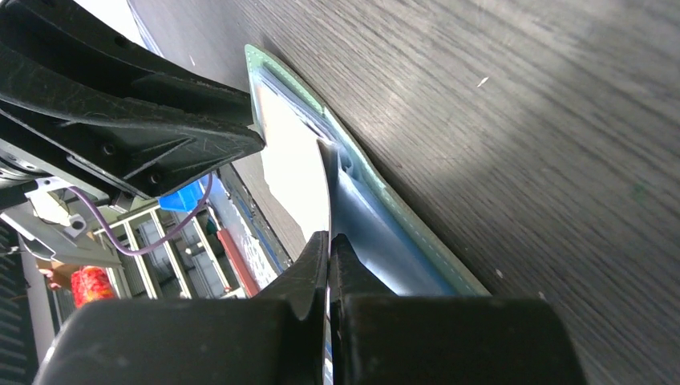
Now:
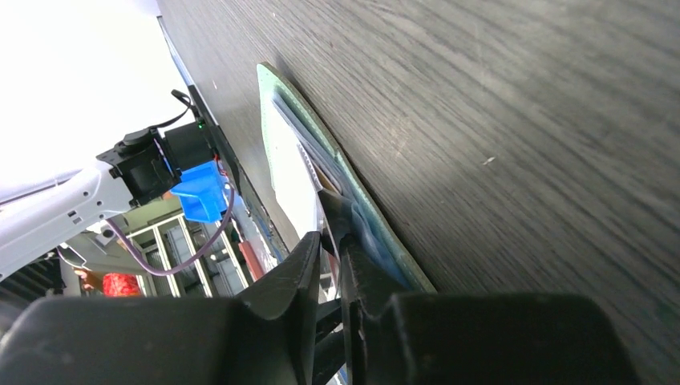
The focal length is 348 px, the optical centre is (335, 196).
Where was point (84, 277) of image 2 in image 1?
[50, 276]
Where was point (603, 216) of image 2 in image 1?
[587, 112]
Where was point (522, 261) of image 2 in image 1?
[512, 176]
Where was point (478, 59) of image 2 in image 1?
out of view
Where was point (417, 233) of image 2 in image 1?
[410, 173]
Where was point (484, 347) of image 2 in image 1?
on the gripper
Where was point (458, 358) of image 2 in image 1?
on the gripper
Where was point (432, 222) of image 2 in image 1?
[426, 158]
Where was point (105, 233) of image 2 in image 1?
[74, 224]
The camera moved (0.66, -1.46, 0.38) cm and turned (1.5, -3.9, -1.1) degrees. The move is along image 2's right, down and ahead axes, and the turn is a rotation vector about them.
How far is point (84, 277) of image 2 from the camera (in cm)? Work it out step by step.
Same point in image 1: (50, 276)
Lens distortion: small
Without the rotation = (50, 276) rotated by (-1.5, 3.9, 1.1) degrees = (85, 276)
Parallax in x = 85 - 84 = 1 px, too small to triangulate
Depth by eye ≈ 406.8 cm
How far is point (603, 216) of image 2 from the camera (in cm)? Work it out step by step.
Same point in image 1: (587, 112)
Lens distortion: small
Without the rotation = (587, 112) rotated by (-1.5, 3.9, 1.1) degrees = (625, 123)
Parallax in y = 123 - 216 = -93 px
Pixels from centre = 123 - 196 = -73 px
Depth = (focal length * move down - pixels from centre * move ahead) / parallax = (348 * (-1.46) - (-73) * 0.38) / (-93) = (-508.08 - (-27.74)) / (-93) = -480.34 / (-93) = 5.2 cm
